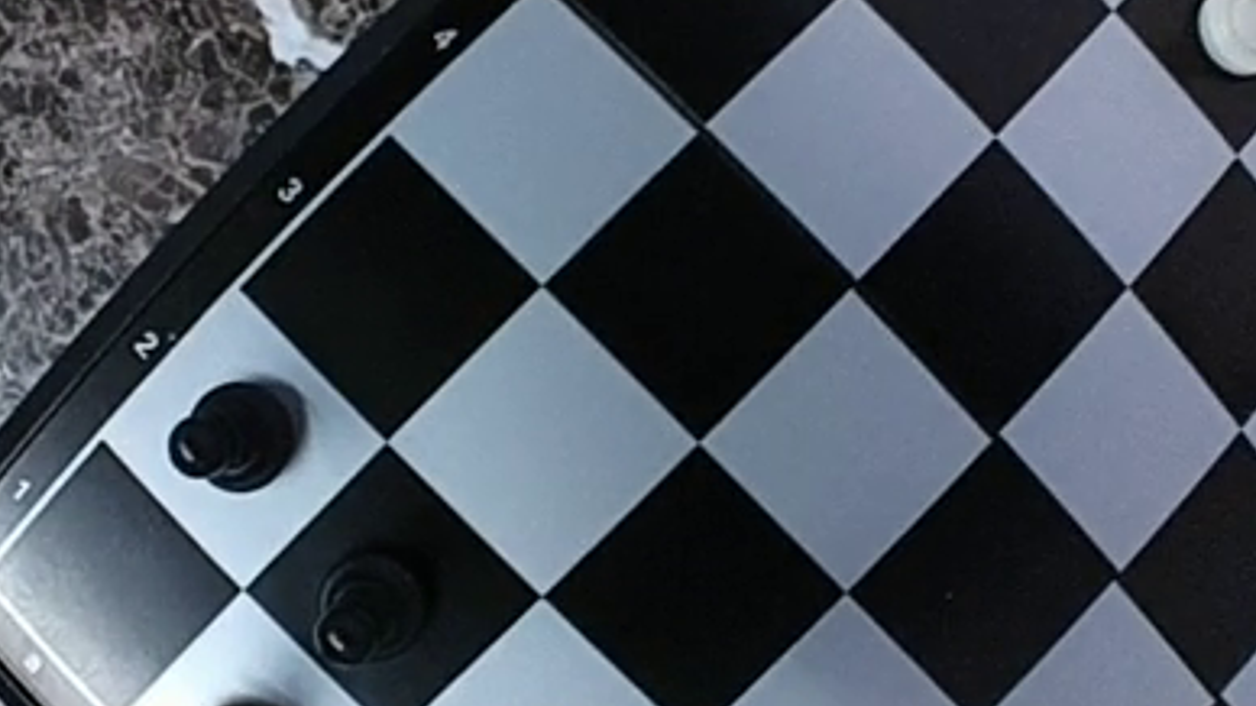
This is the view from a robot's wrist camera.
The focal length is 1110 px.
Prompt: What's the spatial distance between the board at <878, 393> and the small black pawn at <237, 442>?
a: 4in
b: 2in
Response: a

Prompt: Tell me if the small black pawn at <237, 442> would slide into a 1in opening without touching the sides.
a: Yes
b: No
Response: a

